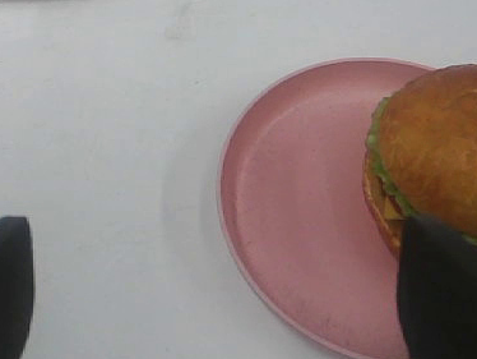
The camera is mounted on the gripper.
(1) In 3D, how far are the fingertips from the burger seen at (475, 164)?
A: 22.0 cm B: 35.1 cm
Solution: A: 22.0 cm
